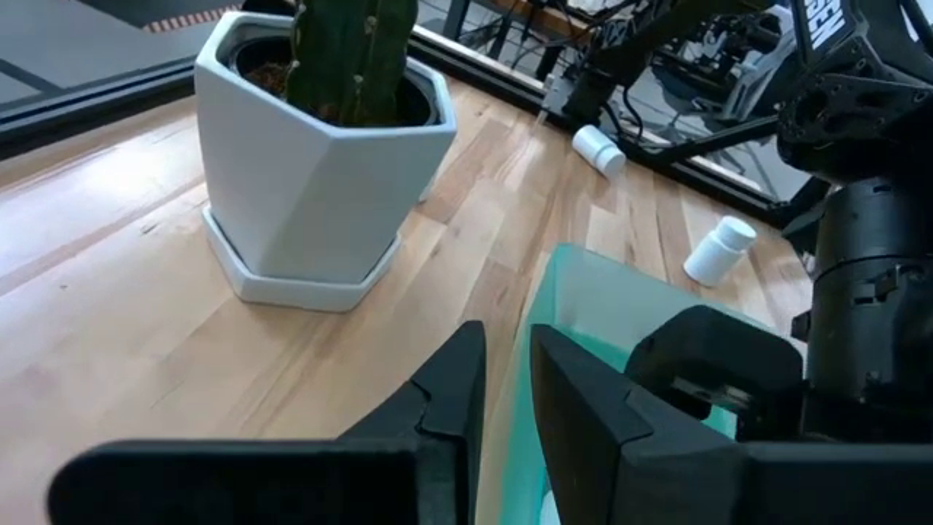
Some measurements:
the bottle at column 720, row 250 distance along gripper axis ... 35.9 cm
the bottle at column 720, row 250 left or right of hand ... right
